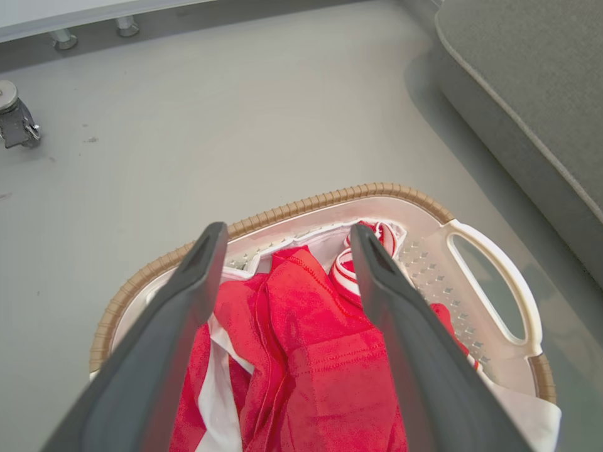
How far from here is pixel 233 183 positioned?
41.5 centimetres

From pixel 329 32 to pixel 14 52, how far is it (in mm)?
550

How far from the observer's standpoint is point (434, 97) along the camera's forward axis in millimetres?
543

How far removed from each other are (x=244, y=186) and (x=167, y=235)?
119 millimetres

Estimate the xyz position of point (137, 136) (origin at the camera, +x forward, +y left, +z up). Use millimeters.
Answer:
(418, 235, 129)

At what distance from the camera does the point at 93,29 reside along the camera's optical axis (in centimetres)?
48.5

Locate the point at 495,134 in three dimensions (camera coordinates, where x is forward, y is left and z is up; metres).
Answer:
(0.429, -0.267, 0.127)

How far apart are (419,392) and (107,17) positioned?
589 millimetres

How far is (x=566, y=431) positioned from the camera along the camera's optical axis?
0.36 meters

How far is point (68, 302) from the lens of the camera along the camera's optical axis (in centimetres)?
32.4

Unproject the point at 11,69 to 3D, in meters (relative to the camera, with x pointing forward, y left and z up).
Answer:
(0.427, 0.460, 0.249)

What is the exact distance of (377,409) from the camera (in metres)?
0.21

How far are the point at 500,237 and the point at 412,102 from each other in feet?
0.85

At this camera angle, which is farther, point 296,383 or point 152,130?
point 152,130

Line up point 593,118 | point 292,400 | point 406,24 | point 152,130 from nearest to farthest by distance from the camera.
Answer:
point 292,400 → point 593,118 → point 152,130 → point 406,24

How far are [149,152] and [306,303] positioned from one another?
1.056 ft

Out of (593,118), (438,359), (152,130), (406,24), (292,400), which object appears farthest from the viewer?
(406,24)

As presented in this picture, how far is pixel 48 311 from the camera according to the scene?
1.040ft

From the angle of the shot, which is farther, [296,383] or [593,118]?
[593,118]

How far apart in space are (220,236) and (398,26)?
696mm

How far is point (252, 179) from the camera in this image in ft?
1.39

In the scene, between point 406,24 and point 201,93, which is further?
point 406,24

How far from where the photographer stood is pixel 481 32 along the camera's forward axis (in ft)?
1.23
